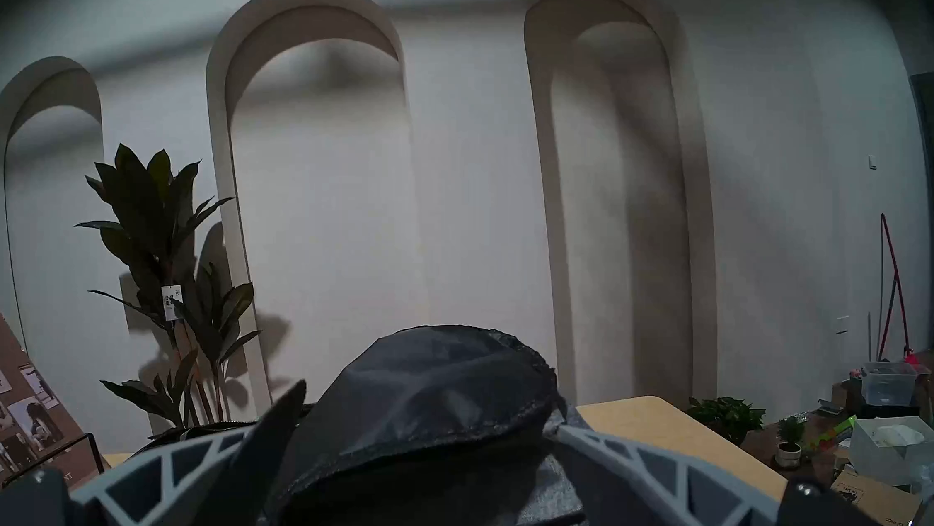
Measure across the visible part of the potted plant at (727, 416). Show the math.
True size ≈ 28.9 cm
Endpoints: (690, 401), (755, 429)
Size in the image = sqrt((755 - 690)^2 + (429 - 401)^2) = 71 px
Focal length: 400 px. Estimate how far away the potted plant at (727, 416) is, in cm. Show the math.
Depth = focal length * true size / size in the image = 400 * 28.9 / 71 = 162.8 cm
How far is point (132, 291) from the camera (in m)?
1.558
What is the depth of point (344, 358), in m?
1.838
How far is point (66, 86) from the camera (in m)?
1.565
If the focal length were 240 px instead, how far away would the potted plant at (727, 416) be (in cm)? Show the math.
Depth = focal length * true size / size in the image = 240 * 28.9 / 71 = 97.7 cm
